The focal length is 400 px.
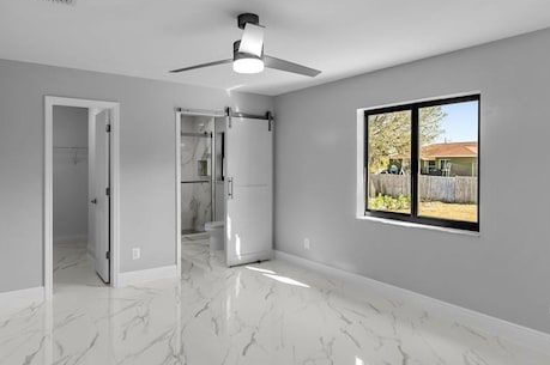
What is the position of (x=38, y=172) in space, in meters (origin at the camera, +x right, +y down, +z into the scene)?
(-2.42, -0.10, 3.89)

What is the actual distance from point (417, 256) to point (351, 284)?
0.91m

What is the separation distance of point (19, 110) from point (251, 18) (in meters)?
2.67

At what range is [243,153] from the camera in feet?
17.7

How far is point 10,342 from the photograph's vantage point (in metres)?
3.02

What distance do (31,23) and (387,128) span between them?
3554mm

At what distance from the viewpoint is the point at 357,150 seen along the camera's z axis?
4.64 metres

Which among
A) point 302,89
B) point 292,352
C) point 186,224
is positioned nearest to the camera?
point 292,352

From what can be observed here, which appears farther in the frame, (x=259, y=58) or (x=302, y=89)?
(x=302, y=89)

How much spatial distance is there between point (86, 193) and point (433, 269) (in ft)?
18.1

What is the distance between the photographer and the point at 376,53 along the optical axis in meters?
3.64

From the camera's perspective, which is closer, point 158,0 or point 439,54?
point 158,0

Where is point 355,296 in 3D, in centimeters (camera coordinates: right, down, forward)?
(83, 118, 428)

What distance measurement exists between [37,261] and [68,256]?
178 cm

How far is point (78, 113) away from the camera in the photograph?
256 inches

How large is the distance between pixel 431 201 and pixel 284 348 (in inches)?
82.6

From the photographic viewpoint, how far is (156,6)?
2.50 metres

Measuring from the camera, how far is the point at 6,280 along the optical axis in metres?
3.76

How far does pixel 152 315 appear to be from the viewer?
143 inches

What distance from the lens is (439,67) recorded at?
3779 mm

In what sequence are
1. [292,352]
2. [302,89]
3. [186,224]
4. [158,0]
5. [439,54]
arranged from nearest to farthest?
[158,0]
[292,352]
[439,54]
[302,89]
[186,224]

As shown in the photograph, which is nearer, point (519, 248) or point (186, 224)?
point (519, 248)

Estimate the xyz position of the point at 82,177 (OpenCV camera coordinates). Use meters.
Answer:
(-3.33, -0.09, 6.61)
